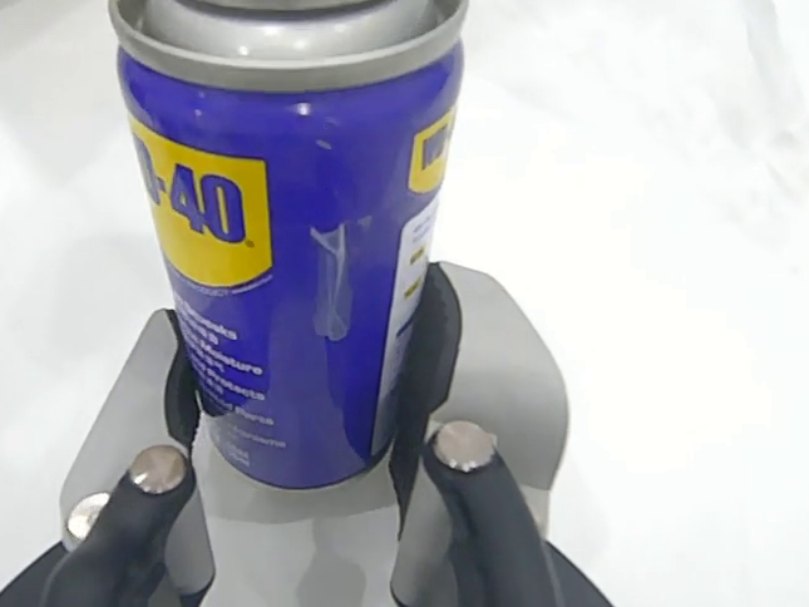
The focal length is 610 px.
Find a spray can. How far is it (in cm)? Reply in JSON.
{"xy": [291, 20], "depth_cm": 6.4}
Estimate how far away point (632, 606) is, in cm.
12.5
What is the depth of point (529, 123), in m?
0.18
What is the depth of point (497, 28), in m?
0.20
